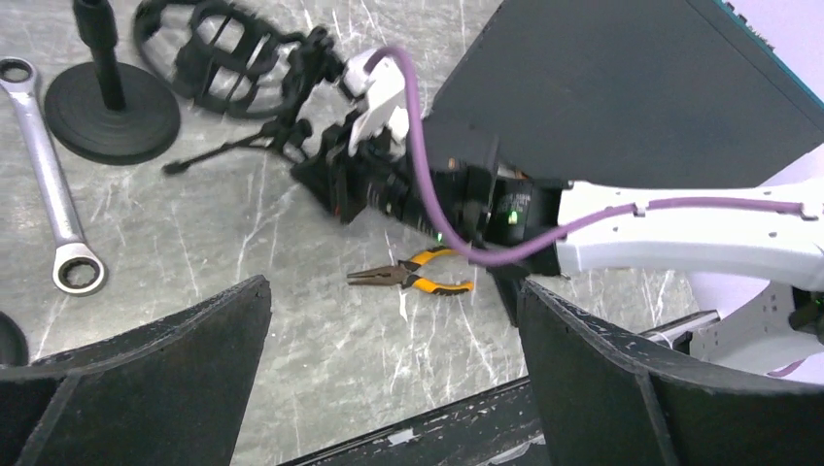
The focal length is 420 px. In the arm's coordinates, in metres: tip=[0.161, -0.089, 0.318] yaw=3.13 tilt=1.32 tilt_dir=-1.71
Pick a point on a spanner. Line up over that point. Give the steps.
Spanner: at (64, 233)
Going straight down, the gripper lands at: (256, 362)
Error right in the picture ≈ -0.177 m
Error up in the picture ≈ 0.096 m
Picture right, in the arm's axes = (cos(yaw), sin(yaw)) = (cos(3.13), sin(3.13)) = (-1.000, 0.012)
Picture up, in the arm's axes = (-sin(yaw), cos(yaw)) = (-0.012, -1.000)
Move = error right × picture right + error up × picture up = -0.177 × (-1.000, 0.012) + 0.096 × (-0.012, -1.000) = (0.176, -0.098) m
Goal = tip + move = (0.161, -0.089) + (0.176, -0.098) = (0.337, -0.187) m
Distance to move = √(0.176² + (-0.098)²) = 0.201 m
Lined up to begin with (within 0.02 m)? 0.201 ≥ 0.02, so no
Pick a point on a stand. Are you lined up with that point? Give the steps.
Stand: at (110, 107)
Going straight down, the gripper lands at: (256, 362)
Error right in the picture ≈ -0.172 m
Error up in the picture ≈ 0.218 m
Picture right, in the arm's axes = (cos(yaw), sin(yaw)) = (cos(3.13), sin(3.13)) = (-1.000, 0.012)
Picture up, in the arm's axes = (-sin(yaw), cos(yaw)) = (-0.012, -1.000)
Move = error right × picture right + error up × picture up = -0.172 × (-1.000, 0.012) + 0.218 × (-0.012, -1.000) = (0.169, -0.220) m
Goal = tip + move = (0.161, -0.089) + (0.169, -0.220) = (0.330, -0.309) m
Distance to move = √(0.169² + (-0.220)²) = 0.277 m
Lined up (within 0.02 m)? 0.277 ≥ 0.02, so no
